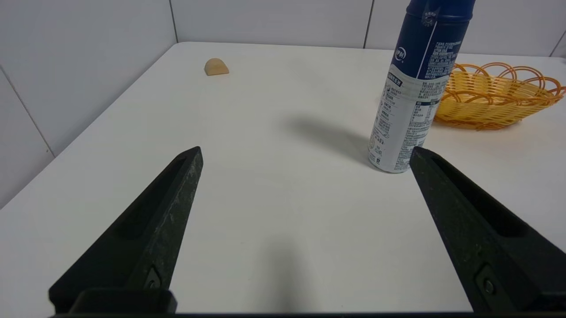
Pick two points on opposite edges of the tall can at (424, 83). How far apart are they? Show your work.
True span: about 4.8 cm
Endpoints: (388, 70), (444, 91)
Apparent span = sqrt((444 - 388)^2 + (91 - 70)^2) = 60 px
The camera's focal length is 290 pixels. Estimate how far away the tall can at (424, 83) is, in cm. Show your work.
Depth = focal length * true span / apparent span = 290 * 4.8 / 60 = 23.2 cm
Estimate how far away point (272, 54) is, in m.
0.552
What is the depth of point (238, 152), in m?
0.308
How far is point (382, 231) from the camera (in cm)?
23.0
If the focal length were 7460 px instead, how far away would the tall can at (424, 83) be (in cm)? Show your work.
Depth = focal length * true span / apparent span = 7460 * 4.8 / 60 = 596.8 cm
